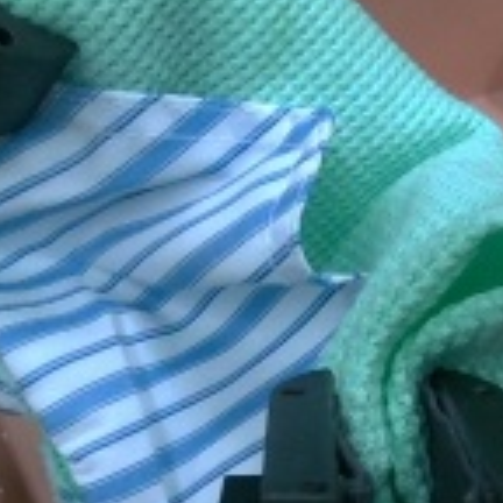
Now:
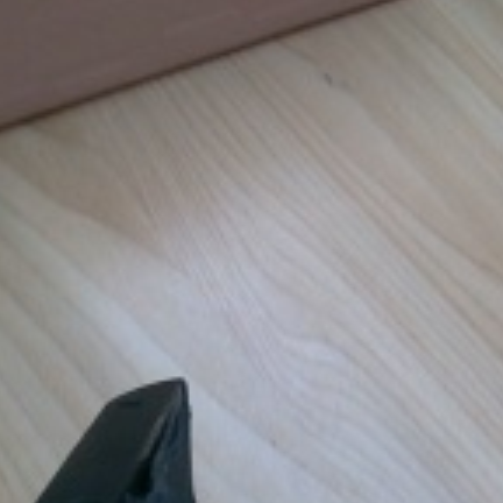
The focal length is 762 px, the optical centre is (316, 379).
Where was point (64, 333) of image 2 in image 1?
out of view
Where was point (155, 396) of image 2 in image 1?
on the gripper
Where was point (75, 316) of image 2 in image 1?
out of view
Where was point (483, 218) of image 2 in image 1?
out of view
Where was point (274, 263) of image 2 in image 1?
out of view
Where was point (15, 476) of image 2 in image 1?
out of view
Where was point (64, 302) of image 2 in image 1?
out of view
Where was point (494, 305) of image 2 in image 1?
out of view
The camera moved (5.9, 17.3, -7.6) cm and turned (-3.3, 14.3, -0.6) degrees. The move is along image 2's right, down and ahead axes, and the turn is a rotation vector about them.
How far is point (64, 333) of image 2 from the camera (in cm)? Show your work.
Match in image 1: out of view, so can't triangulate
Depth by eye ≈ 21.5 cm
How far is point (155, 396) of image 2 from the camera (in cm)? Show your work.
Match in image 1: it moves with the camera, so can't triangulate
Depth by eye ≈ 9.6 cm
